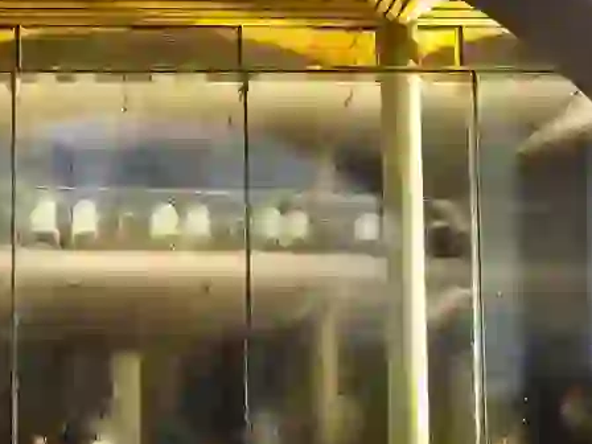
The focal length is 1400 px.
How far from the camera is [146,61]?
17.6 metres

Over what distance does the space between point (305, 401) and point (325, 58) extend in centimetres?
441

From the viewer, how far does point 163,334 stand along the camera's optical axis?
18031mm

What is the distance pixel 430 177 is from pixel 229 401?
3842mm

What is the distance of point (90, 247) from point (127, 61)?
2.50 m

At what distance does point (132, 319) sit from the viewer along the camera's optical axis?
18129 mm

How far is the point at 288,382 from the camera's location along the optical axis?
18.1 m

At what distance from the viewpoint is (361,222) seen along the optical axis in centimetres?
1836

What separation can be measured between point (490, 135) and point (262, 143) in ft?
9.84

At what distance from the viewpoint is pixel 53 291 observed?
58.3 ft

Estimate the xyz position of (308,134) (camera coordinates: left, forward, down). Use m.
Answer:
(-0.15, 18.44, -1.15)

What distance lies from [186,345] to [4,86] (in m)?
4.09

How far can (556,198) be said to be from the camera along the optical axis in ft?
63.7

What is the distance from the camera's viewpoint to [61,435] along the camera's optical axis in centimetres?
1755

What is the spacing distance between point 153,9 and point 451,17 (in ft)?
12.0

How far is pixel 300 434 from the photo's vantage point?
1815 centimetres

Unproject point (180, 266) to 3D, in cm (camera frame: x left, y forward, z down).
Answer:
(152, 1828, 58)

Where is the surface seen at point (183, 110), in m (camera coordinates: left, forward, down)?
(1.47, 18.20, -1.46)
